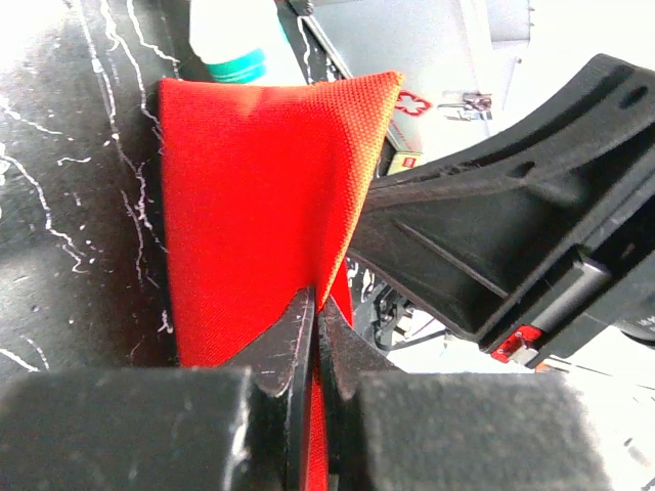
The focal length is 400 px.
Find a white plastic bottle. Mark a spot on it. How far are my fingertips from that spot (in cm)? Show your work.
Where the fingertips would meet: at (315, 299), depth ≈ 14.9 cm
White plastic bottle: at (237, 38), depth ≈ 18.5 cm
Forward = object depth - fingertip depth = 18.5 - 14.9 = 3.6 cm
Right of the fingertips ≈ -3.6 cm
Down from the fingertips ≈ -11.6 cm
Total distance = √(forward² + right² + down²) = √(3.6² + (-3.6)² + (-11.6)²) = 12.7 cm
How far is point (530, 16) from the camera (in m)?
0.400
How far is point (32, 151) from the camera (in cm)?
15.8
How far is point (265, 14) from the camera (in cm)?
19.3
